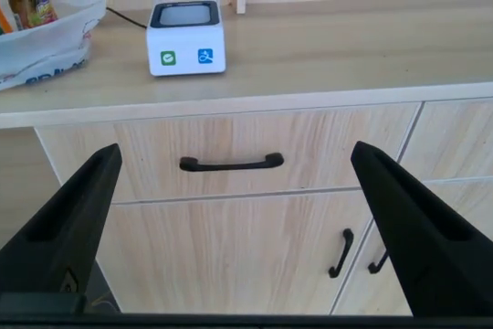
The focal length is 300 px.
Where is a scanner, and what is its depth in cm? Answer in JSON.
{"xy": [186, 38], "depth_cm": 35.4}
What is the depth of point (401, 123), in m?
0.380
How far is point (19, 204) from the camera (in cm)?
104.8
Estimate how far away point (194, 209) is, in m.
0.450
